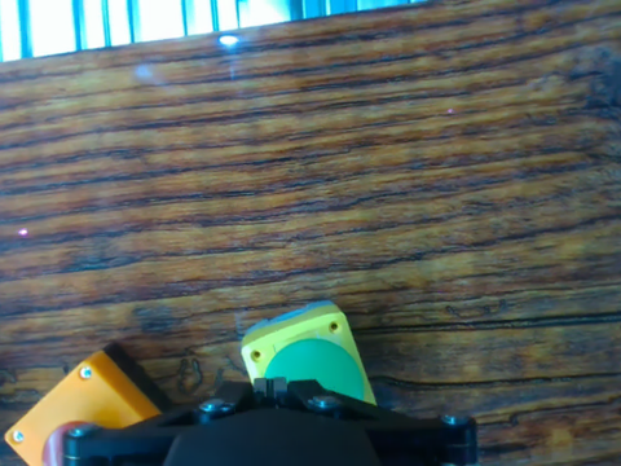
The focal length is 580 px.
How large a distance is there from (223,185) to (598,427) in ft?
1.085

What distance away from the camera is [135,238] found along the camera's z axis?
42.4 cm

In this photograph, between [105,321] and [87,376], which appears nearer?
[87,376]

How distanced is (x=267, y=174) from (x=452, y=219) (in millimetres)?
141

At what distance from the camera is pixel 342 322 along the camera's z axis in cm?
37.0

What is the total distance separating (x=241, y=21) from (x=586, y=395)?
1.233ft

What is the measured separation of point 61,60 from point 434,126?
10.92 inches

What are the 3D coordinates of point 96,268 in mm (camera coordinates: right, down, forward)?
(-157, 26, 423)

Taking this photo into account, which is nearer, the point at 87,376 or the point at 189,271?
the point at 87,376

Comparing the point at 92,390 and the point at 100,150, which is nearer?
the point at 92,390

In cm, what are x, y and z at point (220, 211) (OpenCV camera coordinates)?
(-6.6, -1.6, 42.8)

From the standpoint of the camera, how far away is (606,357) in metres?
0.447

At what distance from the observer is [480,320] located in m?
0.441

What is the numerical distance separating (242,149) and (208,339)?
14.3 centimetres

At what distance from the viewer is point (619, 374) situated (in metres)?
0.448

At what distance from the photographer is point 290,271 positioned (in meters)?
0.432

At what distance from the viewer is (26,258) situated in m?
0.419

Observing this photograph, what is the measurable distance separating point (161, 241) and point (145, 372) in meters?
0.096

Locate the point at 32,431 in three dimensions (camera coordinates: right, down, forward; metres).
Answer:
(-0.173, 0.124, 0.359)

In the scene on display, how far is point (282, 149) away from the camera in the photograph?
1.411 ft

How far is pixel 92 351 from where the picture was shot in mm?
424
